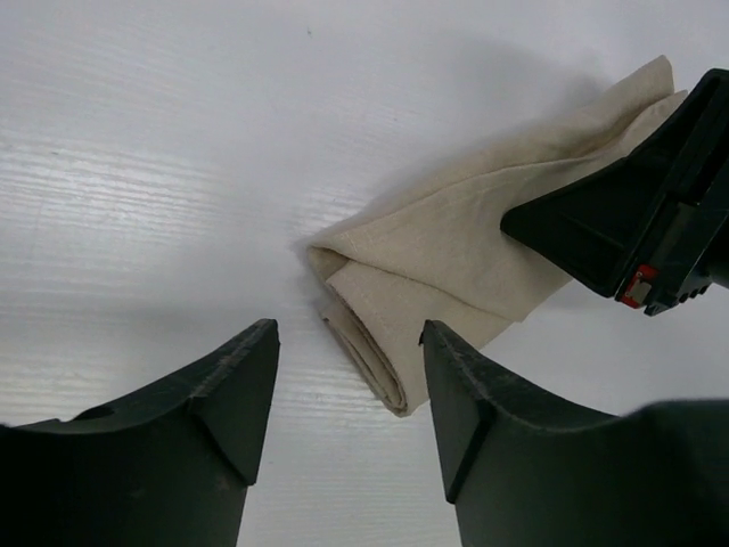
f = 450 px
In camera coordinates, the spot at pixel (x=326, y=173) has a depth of 9 in.
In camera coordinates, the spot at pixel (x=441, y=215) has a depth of 10 in.
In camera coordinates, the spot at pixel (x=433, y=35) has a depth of 10 in.
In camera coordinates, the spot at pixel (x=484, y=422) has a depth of 3 in.
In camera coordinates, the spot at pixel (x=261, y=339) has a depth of 5 in.
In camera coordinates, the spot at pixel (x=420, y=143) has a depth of 10 in.
